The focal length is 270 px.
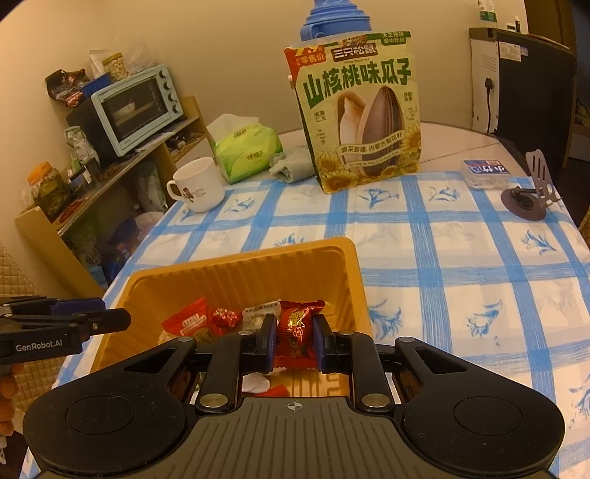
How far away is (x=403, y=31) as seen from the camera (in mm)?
275

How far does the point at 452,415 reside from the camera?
4.6 centimetres

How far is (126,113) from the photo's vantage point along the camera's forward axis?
0.87 metres

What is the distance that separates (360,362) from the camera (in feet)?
0.25

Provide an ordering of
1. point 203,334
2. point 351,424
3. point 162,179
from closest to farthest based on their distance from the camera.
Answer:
point 351,424 < point 203,334 < point 162,179

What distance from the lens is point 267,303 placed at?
0.29m

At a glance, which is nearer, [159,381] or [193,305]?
[159,381]

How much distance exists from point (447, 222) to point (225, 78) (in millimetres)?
1135

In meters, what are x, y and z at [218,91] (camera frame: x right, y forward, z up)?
(-0.349, 1.082, 0.755)

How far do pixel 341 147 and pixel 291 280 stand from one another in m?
0.23

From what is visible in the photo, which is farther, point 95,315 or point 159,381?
point 95,315

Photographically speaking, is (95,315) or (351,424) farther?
(95,315)

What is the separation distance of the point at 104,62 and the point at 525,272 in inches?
57.98

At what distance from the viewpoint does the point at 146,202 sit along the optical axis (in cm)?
112.4

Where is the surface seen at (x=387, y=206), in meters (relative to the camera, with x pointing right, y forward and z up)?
(0.141, 0.396, 0.073)

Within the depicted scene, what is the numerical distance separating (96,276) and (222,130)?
678 mm

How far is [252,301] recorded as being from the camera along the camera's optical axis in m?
0.31

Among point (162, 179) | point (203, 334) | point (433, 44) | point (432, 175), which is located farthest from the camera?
point (162, 179)

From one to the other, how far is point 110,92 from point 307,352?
45.66 inches

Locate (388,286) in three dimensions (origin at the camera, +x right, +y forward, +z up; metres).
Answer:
(0.105, 0.295, -0.035)

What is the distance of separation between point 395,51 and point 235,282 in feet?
1.27

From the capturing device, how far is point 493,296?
0.24 meters

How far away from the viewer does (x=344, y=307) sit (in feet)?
0.80
